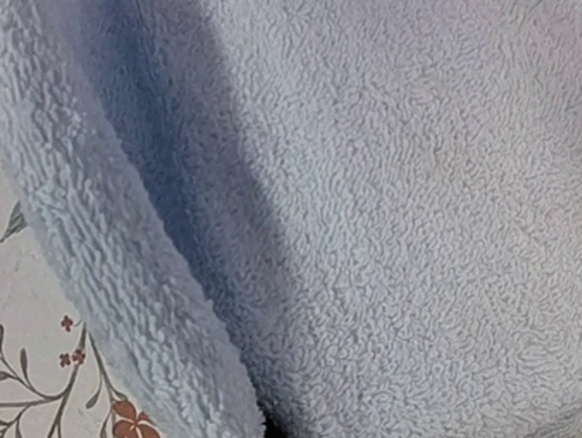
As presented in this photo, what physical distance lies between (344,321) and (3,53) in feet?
0.280

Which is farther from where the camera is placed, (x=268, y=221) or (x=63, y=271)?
(x=268, y=221)

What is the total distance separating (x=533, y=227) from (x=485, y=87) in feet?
0.106

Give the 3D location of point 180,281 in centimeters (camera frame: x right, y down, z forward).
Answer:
(-1.9, 1.1, 8.0)

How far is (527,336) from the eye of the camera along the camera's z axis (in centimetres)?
9.2

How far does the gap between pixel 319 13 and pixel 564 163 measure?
2.62 inches

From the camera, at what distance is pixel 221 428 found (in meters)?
0.075

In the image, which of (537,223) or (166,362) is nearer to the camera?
(166,362)

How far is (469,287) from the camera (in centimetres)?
9.6

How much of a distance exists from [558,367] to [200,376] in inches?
2.91

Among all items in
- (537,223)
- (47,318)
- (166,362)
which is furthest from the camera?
(47,318)

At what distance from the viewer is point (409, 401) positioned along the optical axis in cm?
9.3

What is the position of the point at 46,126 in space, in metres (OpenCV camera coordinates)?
(-0.042, -0.016, 0.075)

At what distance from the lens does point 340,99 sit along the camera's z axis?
104 mm

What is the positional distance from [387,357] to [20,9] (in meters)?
0.100

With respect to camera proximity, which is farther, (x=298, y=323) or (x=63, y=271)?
(x=298, y=323)

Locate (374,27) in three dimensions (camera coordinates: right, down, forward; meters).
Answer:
(0.020, -0.044, 0.105)

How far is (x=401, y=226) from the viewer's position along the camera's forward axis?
99 millimetres

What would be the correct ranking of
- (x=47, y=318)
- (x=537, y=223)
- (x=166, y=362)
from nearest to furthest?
1. (x=166, y=362)
2. (x=537, y=223)
3. (x=47, y=318)

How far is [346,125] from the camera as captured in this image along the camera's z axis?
0.340 ft

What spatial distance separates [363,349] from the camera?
0.318 feet

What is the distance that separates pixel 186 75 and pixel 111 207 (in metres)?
0.048

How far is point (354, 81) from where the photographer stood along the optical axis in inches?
4.12
